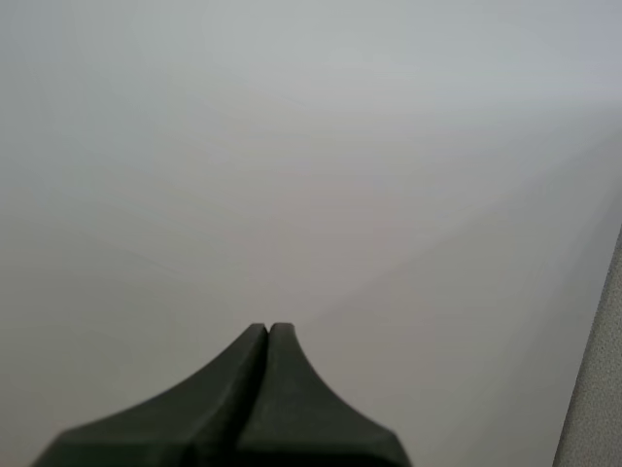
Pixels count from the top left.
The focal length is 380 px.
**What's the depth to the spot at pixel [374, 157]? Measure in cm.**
31.3

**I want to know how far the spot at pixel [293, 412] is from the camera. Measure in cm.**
6.1

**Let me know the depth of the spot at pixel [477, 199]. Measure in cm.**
33.8

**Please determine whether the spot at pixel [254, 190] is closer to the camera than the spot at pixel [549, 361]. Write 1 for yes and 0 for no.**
1

